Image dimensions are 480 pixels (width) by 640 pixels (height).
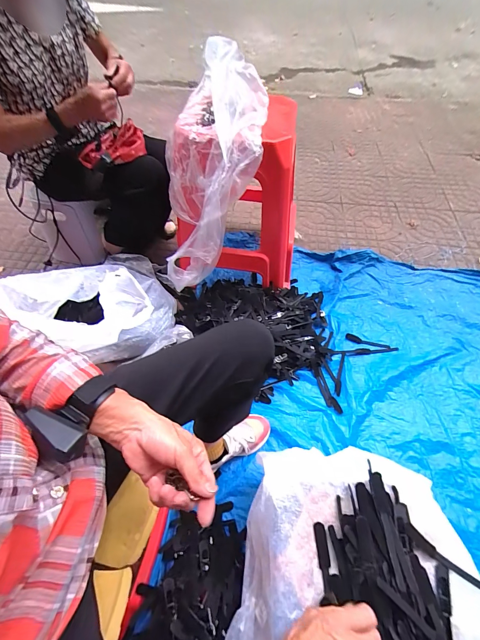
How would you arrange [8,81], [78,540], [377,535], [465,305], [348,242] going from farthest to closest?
[348,242] → [465,305] → [8,81] → [377,535] → [78,540]

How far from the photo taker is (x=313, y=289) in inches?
43.05

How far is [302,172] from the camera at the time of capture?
5.365 ft

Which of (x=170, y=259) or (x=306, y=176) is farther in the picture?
(x=306, y=176)

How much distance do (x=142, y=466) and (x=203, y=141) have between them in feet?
2.352

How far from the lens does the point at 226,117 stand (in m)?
0.756

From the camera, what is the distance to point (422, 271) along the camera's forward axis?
45.51 inches

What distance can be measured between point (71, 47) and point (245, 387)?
1.015 m

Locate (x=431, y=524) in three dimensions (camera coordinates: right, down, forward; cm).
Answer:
(30.7, 32.8, 47.1)

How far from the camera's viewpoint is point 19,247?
1.198 metres

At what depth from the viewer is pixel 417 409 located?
2.751 ft

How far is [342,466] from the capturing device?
0.535 meters

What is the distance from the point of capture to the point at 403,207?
1.443 metres

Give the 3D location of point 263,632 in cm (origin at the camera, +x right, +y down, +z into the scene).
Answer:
(3.6, 47.7, 44.9)

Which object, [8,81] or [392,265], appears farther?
[392,265]

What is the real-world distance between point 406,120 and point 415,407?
7.172 feet

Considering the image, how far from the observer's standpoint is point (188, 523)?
2.125 feet

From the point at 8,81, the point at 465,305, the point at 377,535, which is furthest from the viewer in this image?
the point at 465,305

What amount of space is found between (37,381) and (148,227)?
3.819 feet

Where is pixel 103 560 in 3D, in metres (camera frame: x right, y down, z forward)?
(-0.194, 0.343, 0.419)

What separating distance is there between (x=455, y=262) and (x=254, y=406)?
1058 millimetres

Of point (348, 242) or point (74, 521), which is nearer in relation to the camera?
point (74, 521)

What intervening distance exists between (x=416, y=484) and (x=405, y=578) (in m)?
0.158
